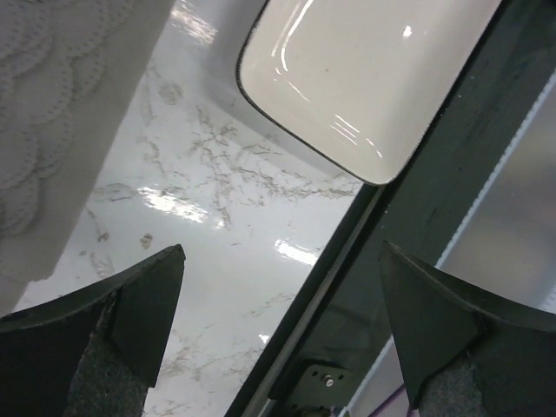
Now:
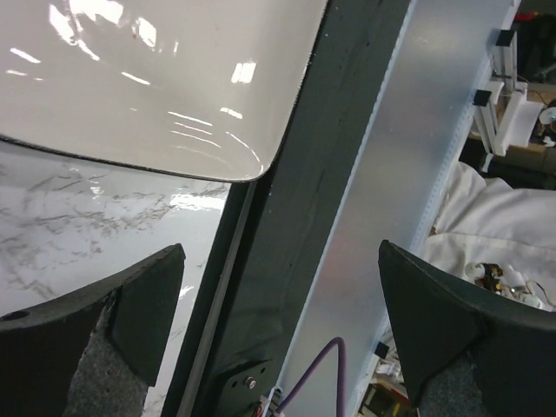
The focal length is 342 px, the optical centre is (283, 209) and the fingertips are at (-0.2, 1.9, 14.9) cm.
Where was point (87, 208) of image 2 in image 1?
[266, 171]
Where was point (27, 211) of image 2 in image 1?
[237, 161]
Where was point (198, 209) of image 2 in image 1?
[329, 202]
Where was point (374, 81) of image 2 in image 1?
[500, 143]
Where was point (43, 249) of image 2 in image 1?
[235, 189]
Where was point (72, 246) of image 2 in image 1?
[250, 193]
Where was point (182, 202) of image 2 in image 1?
[321, 192]
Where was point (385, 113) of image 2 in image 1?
[507, 177]
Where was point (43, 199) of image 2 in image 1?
[247, 156]
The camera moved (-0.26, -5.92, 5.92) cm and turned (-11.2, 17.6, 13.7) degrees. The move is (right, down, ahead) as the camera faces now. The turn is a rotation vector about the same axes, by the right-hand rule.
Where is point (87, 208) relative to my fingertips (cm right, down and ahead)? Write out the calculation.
Match in image 1: (266, 171)
Lens distortion: small
Corrected for the turn = (266, 171) rotated by (11.2, -17.6, -13.7) degrees = (135, 115)
Parallax in y = 115 − 208 = -93 px
Pixels from centre = 115 − 209 = -94 px
Depth = (focal length × move down − pixels from centre × move ahead) ÷ parallax = (342 × (-5.92) − (-94) × 5.92) ÷ (-93) = (-2024.64 − (-556.48)) ÷ (-93) = -1468.16 ÷ (-93) = 15.8 cm
Right of the camera = (x − centre x) × depth ÷ focal length = (87 − 283) × 15.8 ÷ 342 = -9.1 cm
Down from the camera = (y − centre y) × depth ÷ focal length = (208 − 209) × 15.8 ÷ 342 = 0.0 cm
From the fingertips = (right, down, depth) − fingertips = (-9.1, 0.0, 15.8) − (-0.2, 1.9, 14.9) = (-8.9, -1.9, 0.9) cm
Would closing now pinch that exact spot? no
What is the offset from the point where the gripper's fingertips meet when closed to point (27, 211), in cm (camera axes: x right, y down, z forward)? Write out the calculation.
Match in image 1: (237, 161)
Lens distortion: small
Corrected for the turn = (237, 161) rotated by (11.2, -17.6, -13.7) degrees = (96, 110)
Parallax in y = 110 − 211 = -101 px
Pixels from centre = 110 − 209 = -99 px
Depth = (focal length × move down − pixels from centre × move ahead) ÷ parallax = (342 × (-5.92) − (-99) × 5.92) ÷ (-101) = (-2024.64 − (-586.08)) ÷ (-101) = -1438.56 ÷ (-101) = 14.2 cm
Right of the camera ≈ -10.8 cm
Down from the camera ≈ 0.1 cm
From the fingertips = (right, down, depth) − fingertips = (-10.8, 0.1, 14.2) − (-0.2, 1.9, 14.9) = (-10.6, -1.8, -0.7) cm
Would closing now pinch that exact spot? no
